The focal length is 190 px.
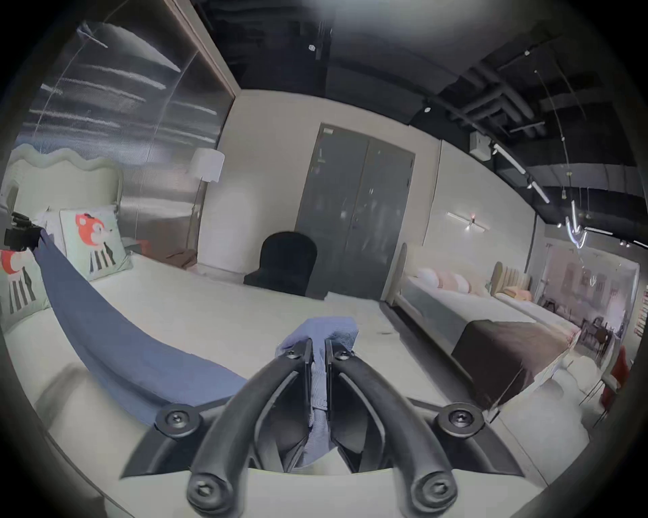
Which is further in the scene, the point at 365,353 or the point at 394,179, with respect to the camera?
the point at 394,179

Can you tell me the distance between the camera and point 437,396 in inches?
16.88

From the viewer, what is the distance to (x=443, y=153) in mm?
2365

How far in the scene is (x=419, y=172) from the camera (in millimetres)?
2434

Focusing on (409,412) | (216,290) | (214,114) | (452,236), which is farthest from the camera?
(452,236)

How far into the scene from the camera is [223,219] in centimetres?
228.6

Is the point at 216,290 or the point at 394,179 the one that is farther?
the point at 394,179

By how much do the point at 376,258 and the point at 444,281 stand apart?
3.299 feet

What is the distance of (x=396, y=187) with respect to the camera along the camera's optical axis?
2461mm

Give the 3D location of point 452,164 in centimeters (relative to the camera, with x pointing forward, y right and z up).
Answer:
(240.9, 208.1, 154.7)

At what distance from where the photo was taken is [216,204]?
223.3cm

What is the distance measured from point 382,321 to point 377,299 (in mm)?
2083

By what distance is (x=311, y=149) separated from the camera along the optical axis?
225.6 centimetres

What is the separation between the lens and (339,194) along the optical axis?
2.421m

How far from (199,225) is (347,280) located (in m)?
2.232

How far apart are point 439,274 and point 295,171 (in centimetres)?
231.0

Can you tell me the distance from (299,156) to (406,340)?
2516 millimetres

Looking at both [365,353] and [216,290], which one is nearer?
[365,353]

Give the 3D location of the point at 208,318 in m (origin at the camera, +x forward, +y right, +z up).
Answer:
(0.594, -0.418, -0.213)

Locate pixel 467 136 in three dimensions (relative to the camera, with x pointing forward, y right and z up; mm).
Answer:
(2347, 2609, 2257)

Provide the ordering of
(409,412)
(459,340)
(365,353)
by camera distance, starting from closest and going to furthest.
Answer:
(409,412) → (365,353) → (459,340)

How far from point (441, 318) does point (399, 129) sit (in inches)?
102.01

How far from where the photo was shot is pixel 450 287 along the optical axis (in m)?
2.135
